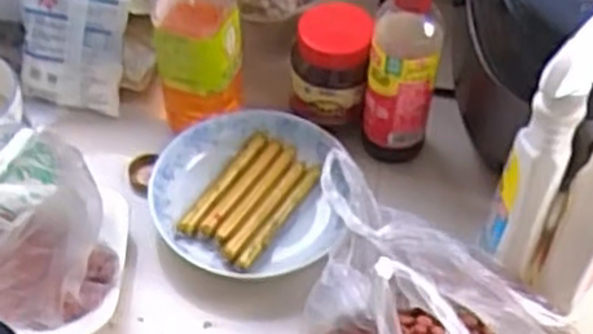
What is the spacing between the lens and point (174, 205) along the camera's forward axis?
32.61 inches

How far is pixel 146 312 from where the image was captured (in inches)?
30.56

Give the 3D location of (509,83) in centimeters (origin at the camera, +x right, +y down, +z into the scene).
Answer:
(18.5, -7.3, 80.0)

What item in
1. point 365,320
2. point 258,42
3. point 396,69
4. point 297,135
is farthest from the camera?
point 258,42

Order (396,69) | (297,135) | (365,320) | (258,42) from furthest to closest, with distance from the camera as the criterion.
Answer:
(258,42) → (297,135) → (396,69) → (365,320)

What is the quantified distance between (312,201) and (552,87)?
0.28m

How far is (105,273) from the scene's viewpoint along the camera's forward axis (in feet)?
2.52

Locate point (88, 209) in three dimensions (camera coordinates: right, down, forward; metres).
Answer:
(-0.165, 0.034, 0.705)

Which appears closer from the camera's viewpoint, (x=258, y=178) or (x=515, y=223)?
(x=515, y=223)

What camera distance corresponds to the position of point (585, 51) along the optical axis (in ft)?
1.97

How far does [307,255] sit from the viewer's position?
2.545ft

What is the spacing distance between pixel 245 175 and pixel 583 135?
29.9 cm

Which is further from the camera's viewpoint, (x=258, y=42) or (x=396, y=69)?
(x=258, y=42)

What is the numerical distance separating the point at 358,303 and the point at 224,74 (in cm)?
25.8

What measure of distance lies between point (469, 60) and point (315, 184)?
0.19 meters

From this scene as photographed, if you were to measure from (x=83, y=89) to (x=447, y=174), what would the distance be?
0.38m

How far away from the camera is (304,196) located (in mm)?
840

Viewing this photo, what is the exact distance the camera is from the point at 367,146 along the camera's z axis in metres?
0.87

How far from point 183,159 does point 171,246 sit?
90mm

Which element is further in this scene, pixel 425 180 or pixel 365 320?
pixel 425 180

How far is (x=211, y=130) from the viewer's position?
87.6cm

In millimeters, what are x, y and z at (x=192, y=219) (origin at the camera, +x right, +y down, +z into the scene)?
(-95, 48, 819)

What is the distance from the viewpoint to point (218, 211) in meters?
0.82
